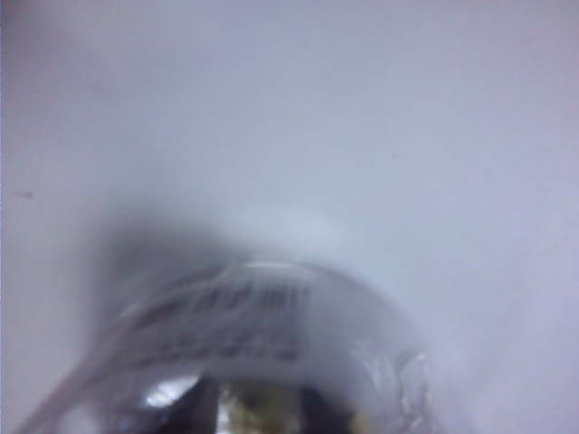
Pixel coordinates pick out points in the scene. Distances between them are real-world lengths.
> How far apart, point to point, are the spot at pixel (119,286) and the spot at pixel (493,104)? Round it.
10 centimetres
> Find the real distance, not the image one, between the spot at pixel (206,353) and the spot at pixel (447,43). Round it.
9 centimetres
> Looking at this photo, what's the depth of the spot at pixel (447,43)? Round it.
9 centimetres
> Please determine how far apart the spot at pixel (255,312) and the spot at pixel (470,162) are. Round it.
6 centimetres
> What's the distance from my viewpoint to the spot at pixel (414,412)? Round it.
11 centimetres
